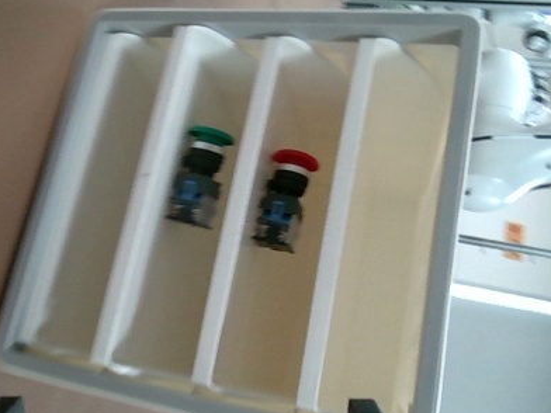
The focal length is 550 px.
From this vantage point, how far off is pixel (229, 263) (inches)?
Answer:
Pixel (229, 263) sits about 13.9 in away.
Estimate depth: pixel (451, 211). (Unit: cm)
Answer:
Pixel (451, 211) sits about 33.4 cm away.
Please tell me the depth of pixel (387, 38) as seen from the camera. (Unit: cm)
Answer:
38.6 cm or so.
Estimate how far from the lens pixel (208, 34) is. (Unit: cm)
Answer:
40.7 cm.
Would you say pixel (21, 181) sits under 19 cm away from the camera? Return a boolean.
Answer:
False
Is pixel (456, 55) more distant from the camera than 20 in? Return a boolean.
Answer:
False
